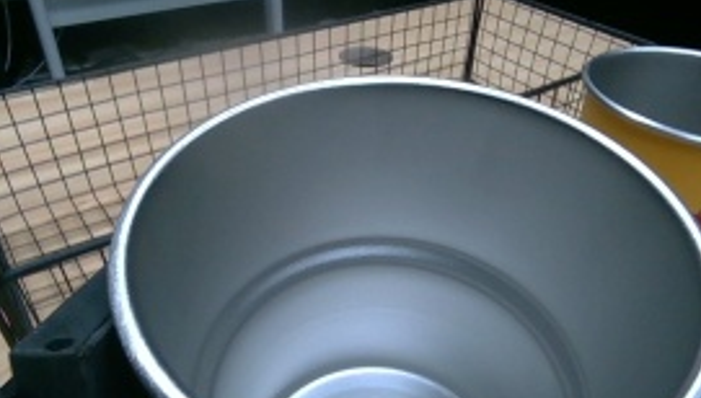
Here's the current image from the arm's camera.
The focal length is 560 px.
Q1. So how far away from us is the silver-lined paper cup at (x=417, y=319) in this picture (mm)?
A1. 116 mm.

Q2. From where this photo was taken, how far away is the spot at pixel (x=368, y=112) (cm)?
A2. 9.2 cm.

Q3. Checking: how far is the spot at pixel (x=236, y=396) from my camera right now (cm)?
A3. 9.9 cm.

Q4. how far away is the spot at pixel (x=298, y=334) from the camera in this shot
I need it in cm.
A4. 11.1 cm.

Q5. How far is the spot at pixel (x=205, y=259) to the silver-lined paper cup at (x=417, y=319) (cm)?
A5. 5.0 cm.

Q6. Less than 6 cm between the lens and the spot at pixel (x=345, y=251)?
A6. Nope.

